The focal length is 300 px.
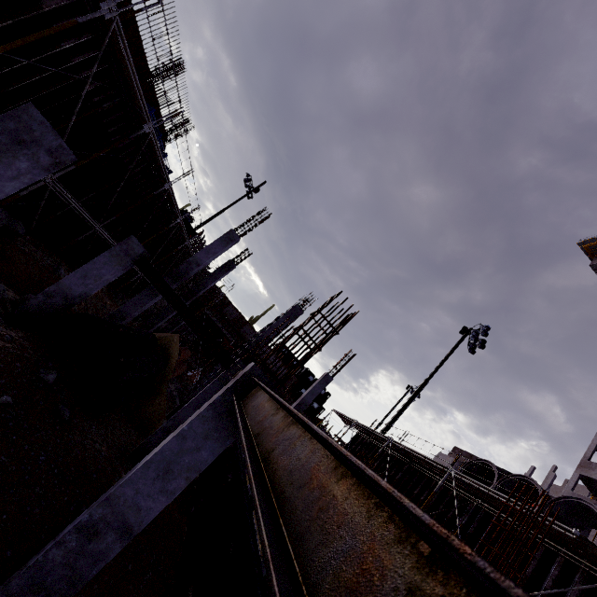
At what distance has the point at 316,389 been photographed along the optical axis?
19625mm

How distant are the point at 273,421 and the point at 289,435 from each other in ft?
1.70

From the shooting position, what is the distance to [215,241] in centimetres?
1474

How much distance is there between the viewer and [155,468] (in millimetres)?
3881

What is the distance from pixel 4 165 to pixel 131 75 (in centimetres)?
700

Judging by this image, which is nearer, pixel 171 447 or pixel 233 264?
pixel 171 447

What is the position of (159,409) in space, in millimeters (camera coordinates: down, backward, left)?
(4688, -12555, 5826)

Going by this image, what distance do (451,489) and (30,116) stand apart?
51.9 ft

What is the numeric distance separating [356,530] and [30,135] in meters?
6.02

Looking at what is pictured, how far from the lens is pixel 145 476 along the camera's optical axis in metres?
3.84

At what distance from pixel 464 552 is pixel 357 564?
0.44 meters

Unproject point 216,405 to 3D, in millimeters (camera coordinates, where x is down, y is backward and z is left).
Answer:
(1500, -4191, 1146)

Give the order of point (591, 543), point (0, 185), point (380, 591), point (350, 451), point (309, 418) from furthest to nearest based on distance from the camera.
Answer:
point (309, 418) → point (350, 451) → point (591, 543) → point (0, 185) → point (380, 591)

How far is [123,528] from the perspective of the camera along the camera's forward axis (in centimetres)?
369

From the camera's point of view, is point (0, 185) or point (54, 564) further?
point (0, 185)

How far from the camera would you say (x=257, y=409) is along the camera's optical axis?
314cm

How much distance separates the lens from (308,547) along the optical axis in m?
0.99

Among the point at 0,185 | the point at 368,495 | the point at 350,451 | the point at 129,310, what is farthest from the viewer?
the point at 350,451

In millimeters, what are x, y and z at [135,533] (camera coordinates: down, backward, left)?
(2917, -3711, 2024)

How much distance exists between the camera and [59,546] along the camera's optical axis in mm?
3516

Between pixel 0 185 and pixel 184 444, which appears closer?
pixel 184 444

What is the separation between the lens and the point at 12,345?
685 cm

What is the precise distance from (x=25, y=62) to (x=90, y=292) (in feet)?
21.8
